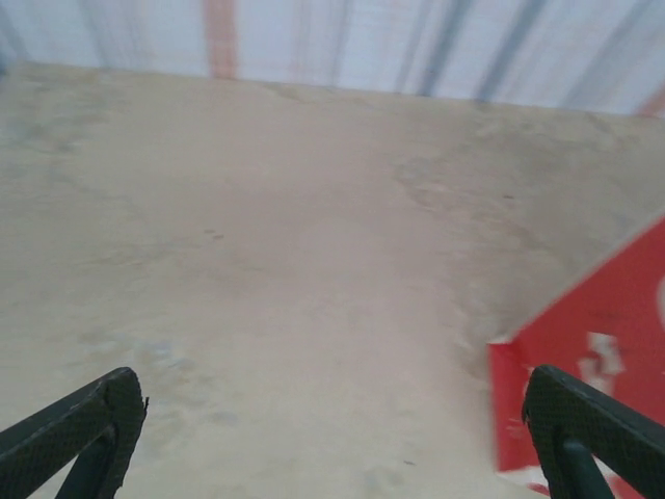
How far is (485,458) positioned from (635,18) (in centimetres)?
52.5

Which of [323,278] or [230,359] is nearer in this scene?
[230,359]

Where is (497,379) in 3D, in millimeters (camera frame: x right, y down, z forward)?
(150, 118, 358)

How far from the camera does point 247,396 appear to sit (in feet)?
1.068

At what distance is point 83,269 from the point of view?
35.9 centimetres

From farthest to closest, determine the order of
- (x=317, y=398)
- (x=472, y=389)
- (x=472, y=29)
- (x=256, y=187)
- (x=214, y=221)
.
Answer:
(x=472, y=29), (x=256, y=187), (x=214, y=221), (x=472, y=389), (x=317, y=398)

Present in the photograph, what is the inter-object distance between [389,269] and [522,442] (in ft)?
0.604

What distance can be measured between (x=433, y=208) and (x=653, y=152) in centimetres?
36.8

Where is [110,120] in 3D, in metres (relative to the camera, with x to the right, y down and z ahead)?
(-0.245, -0.143, 0.452)

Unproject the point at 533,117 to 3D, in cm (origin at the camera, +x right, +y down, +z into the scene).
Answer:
(28.8, -18.1, 56.4)

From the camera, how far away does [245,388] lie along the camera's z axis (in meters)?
0.328

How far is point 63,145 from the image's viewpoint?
425 millimetres

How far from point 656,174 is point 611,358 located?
17.08 inches

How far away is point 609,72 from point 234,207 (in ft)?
1.729

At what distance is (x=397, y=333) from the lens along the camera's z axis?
37.2 cm

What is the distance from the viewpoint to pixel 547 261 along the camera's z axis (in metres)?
0.439

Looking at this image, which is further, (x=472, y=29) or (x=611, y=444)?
(x=472, y=29)

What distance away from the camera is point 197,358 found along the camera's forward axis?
1.100ft

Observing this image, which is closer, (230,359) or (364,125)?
(230,359)

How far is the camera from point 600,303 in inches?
10.11

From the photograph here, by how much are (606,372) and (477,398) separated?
0.411 ft

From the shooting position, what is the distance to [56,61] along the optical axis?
1.584ft

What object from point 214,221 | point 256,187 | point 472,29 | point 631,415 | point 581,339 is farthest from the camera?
point 472,29
